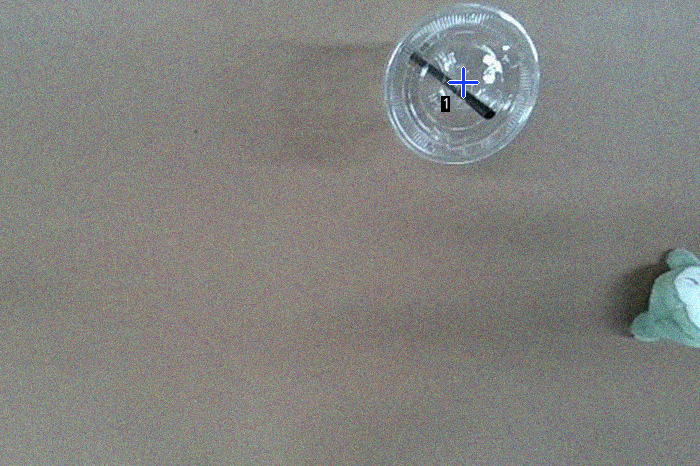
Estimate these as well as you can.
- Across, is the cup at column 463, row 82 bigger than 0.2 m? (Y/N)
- N.
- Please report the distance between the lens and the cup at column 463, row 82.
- Relative to the camera, the cup at column 463, row 82 sits at a depth of 0.380 m.
